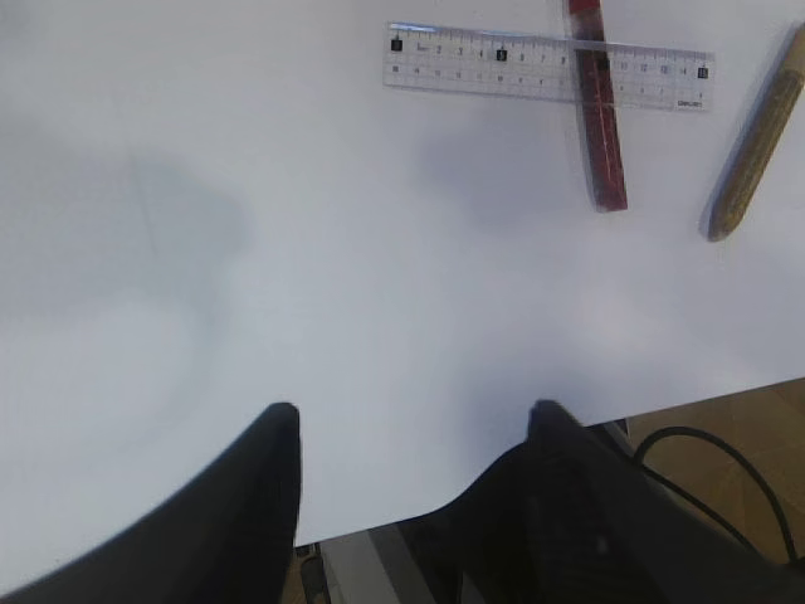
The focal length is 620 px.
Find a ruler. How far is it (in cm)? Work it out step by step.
Location: (429, 57)
Edge pixels: (385, 53), (712, 85)
Size in pixels = sqrt((712 - 385)**2 + (85 - 53)**2) = 329 px
Physical size ~ 16.2 cm
Distance from the camera = focal length * physical size / size in pixels = 620 * 16.2 / 329 = 30.5 cm
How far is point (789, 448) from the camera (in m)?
1.02
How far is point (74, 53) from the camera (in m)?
0.27
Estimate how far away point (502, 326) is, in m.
0.31
